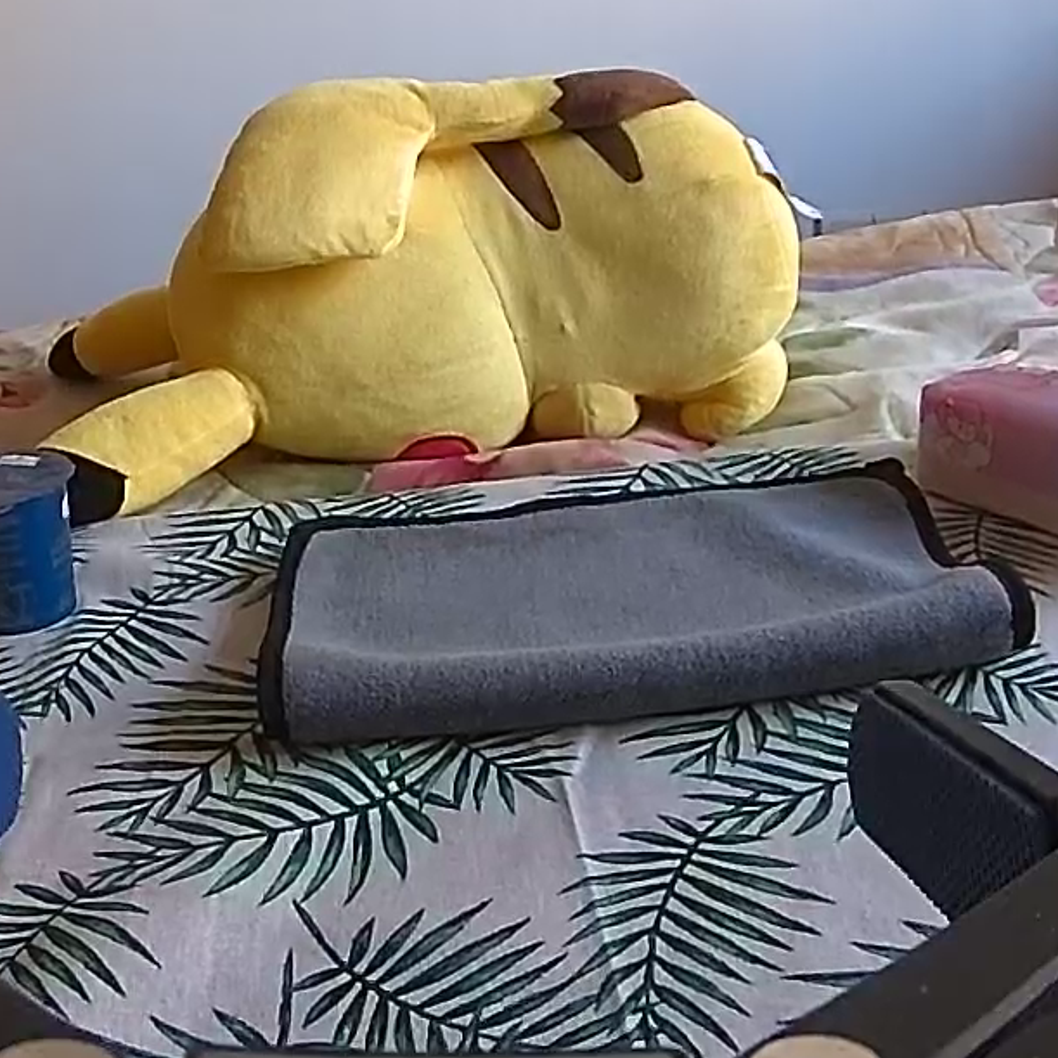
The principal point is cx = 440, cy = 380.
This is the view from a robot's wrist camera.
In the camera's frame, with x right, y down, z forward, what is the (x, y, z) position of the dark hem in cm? -6.2, 9.5, 45.1
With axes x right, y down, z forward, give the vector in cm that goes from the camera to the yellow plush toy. 2.3, -6.5, 72.2
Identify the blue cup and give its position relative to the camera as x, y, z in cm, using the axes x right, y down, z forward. -18.2, 5.9, 51.5
